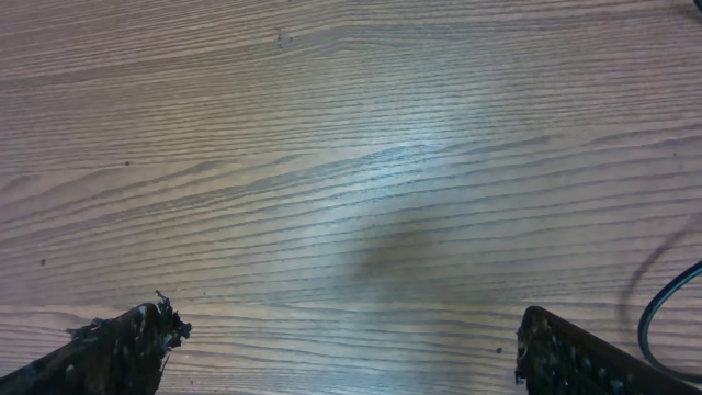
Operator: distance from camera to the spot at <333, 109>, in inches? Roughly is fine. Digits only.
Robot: 11
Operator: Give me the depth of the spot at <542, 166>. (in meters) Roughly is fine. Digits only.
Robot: 0.26
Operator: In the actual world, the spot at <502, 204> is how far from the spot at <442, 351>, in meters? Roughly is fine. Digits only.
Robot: 0.12
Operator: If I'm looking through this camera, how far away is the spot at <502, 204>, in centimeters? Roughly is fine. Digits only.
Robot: 26
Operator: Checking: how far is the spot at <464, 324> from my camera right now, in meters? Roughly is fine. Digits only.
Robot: 0.27
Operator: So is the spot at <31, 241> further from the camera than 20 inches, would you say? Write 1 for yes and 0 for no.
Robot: 0
